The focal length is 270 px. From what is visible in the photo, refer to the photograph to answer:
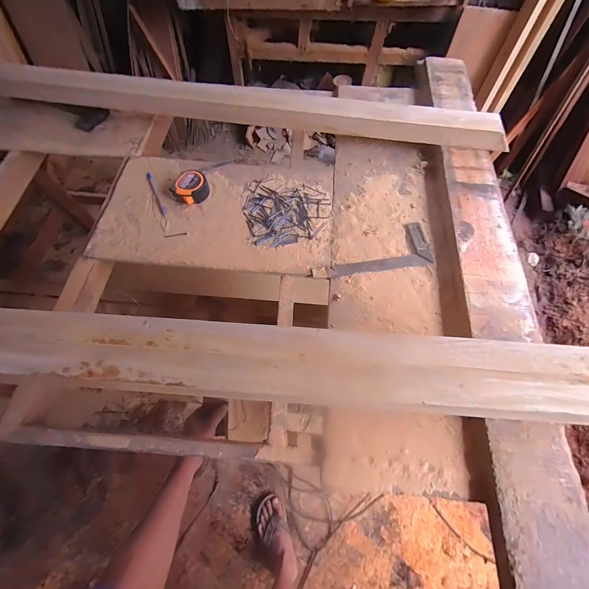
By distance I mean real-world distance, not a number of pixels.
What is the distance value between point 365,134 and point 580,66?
157.6 centimetres

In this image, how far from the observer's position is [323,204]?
635 millimetres

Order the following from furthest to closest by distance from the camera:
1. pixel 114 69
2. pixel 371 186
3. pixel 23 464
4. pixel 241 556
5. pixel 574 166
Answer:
pixel 114 69
pixel 574 166
pixel 23 464
pixel 241 556
pixel 371 186

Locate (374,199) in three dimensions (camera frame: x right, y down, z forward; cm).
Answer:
(18.7, -22.2, 63.7)

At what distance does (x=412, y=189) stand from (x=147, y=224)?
0.619 metres

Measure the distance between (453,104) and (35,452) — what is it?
1.890m

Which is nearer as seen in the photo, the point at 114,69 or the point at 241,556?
the point at 241,556

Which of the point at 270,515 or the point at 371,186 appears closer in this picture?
the point at 371,186

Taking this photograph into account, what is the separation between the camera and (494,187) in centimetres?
61.5

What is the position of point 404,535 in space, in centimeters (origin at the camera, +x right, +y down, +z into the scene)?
(40.6, 89.2, 100.8)

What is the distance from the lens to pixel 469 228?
1.865 feet

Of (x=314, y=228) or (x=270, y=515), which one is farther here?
(x=270, y=515)

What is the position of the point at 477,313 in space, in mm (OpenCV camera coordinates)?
(330, 35, 491)

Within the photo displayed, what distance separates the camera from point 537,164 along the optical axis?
161.1 cm

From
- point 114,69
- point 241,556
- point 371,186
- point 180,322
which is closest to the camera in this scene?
point 180,322

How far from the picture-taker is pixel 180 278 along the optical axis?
1338 millimetres

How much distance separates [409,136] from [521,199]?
4.888 ft

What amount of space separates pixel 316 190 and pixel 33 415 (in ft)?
2.359

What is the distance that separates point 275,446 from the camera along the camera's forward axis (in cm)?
44.0

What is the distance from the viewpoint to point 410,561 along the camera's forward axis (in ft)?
3.227

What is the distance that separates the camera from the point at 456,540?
0.998m

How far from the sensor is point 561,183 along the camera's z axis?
5.110ft

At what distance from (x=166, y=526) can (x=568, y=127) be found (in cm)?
235.2
